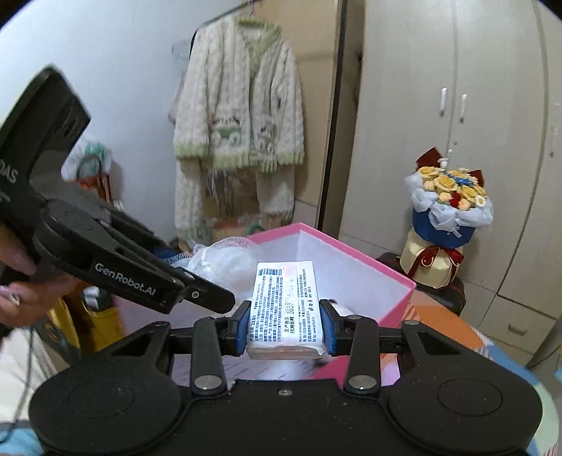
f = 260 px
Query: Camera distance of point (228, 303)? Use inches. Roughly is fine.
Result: Roughly 7 in from the viewpoint.
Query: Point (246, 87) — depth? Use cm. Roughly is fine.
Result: Depth: 84 cm.
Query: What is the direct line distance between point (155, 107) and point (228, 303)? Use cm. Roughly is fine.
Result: Looks like 143 cm.
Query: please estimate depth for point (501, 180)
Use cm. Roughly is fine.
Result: 62 cm.
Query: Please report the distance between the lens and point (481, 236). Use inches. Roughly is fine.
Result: Looks like 28 in.
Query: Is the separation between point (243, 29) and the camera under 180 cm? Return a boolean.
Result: True
